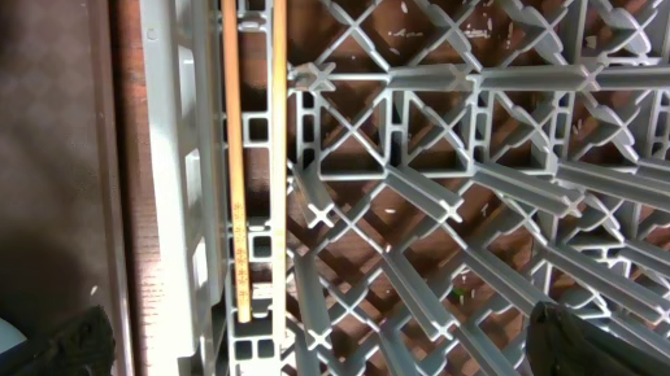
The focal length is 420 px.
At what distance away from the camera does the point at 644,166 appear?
0.261 meters

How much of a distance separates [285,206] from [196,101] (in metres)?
0.081

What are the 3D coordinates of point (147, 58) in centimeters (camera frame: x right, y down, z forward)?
(-6.1, -4.2, 13.3)

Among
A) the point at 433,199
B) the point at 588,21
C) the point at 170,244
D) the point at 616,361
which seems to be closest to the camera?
the point at 616,361

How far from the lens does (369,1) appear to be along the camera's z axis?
23.0 cm

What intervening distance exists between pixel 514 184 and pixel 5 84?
0.269 m

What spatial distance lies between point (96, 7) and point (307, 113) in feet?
0.402

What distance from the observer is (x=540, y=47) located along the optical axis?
0.240 metres

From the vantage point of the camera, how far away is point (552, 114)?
24.7 centimetres

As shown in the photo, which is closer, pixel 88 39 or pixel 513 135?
pixel 88 39

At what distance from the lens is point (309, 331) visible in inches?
6.92

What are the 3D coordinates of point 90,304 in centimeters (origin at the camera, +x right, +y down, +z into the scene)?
(-14.8, 7.0, 24.5)

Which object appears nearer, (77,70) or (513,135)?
(77,70)

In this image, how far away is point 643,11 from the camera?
0.800ft

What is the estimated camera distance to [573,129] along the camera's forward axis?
0.858ft

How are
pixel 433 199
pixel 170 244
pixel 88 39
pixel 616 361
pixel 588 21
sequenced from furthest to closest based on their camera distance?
pixel 588 21
pixel 88 39
pixel 433 199
pixel 170 244
pixel 616 361

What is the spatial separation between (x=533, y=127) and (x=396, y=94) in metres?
0.080

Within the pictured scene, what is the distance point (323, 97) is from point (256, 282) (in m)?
0.117

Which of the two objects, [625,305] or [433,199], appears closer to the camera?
[433,199]

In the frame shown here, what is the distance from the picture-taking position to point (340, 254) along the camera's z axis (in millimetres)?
266

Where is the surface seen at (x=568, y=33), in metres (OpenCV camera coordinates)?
(0.131, -0.087, 0.243)

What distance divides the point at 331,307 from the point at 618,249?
189mm

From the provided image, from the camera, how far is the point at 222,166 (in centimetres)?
21.8
